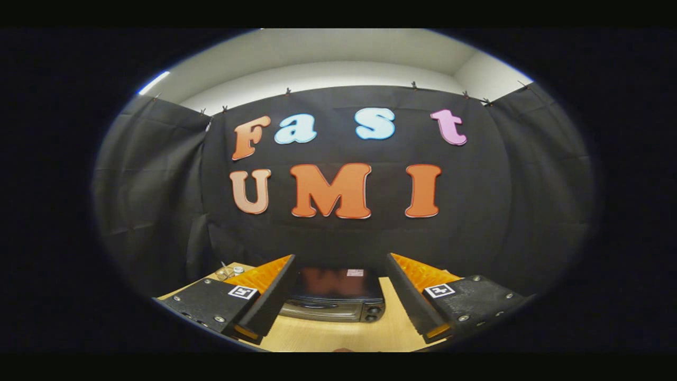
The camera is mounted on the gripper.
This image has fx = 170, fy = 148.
1. Is distance camera to the spot at (214, 109) smaller than 500 millimeters? Return a boolean.
false
2. Okay, the spot at (395, 279) versus the spot at (443, 135): which one's closer to the camera?
Looks like the spot at (395, 279).
3. Give me the depth of the spot at (420, 255). Use millimeters.
Depth: 717 millimeters.
4. Please estimate how far the spot at (395, 279) lies from the spot at (459, 167). Use millimeters.
Roughly 805 millimeters.
5. what depth is the spot at (266, 247) at
Use millimeters.
826 millimeters, roughly.
6. How far is the spot at (214, 109) located from the spot at (443, 135) in millimeters?
About 1779 millimeters apart.
7. How far is the spot at (266, 247) to the spot at (464, 220) in millimeters?
roughly 1018 millimeters
8. Depth reading at the spot at (459, 167) in millimeters?
Its depth is about 685 millimeters.
